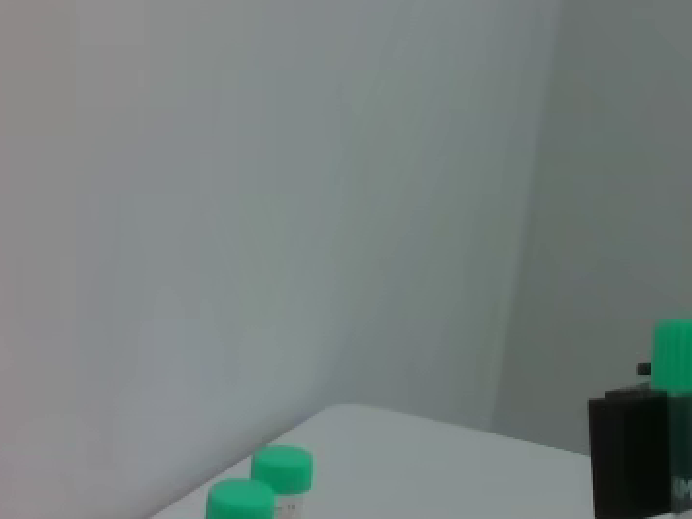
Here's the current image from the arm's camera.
Is the point at x=325, y=451 farther from the camera than the point at x=669, y=175? (yes/no) Answer: No.
Camera distance of the point at x=428, y=372 (inches)? Number only. Answer: 37.9
Tell me how far it is between the point at x=117, y=378 and the point at x=428, y=372. I need it in inches. Number only. Answer: 16.6
Find the distance between the point at x=376, y=102 and the camera. I need it in inches. Number only. Answer: 30.4
Depth comparison between the point at x=601, y=16 and the point at x=117, y=378: which is farther? Answer: point at x=601, y=16
Where along the depth axis is the point at x=282, y=405, counting from the camera (inches)? Number only. Answer: 29.3
How far is the point at x=601, y=16 to the point at x=325, y=451 (inches)? Number only. Answer: 20.3
